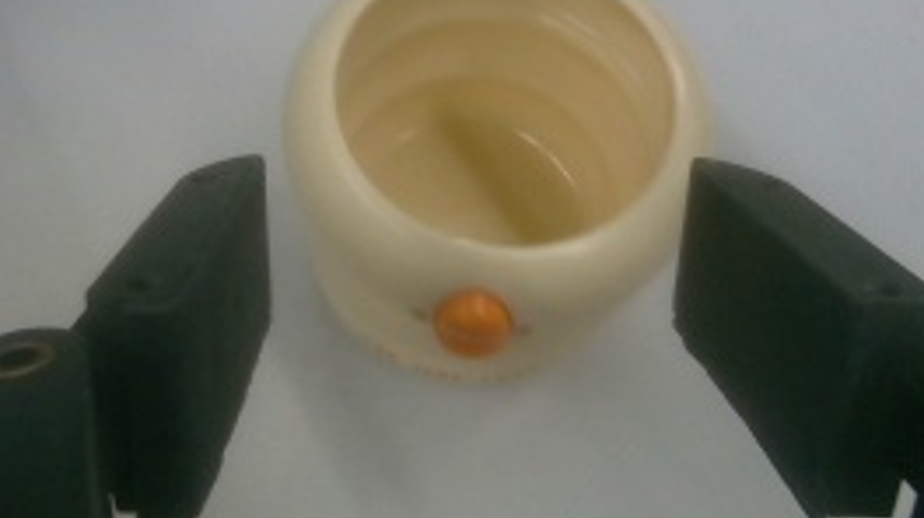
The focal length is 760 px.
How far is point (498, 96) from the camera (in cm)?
25.8
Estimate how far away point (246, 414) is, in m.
0.241
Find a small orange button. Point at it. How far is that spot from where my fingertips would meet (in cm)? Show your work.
Where the fingertips would meet: pixel (464, 201), depth ≈ 11.2 cm
Small orange button: pixel (470, 320), depth ≈ 16.1 cm
Forward = object depth - fingertip depth = 16.1 - 11.2 = 4.9 cm
Right of the fingertips ≈ 0.5 cm
Down from the fingertips ≈ 2.8 cm
Straight-line distance = sqrt(forward^2 + right^2 + down^2) = sqrt(4.9^2 + 0.5^2 + 2.8^2) = 5.7 cm
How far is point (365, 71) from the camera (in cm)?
20.8
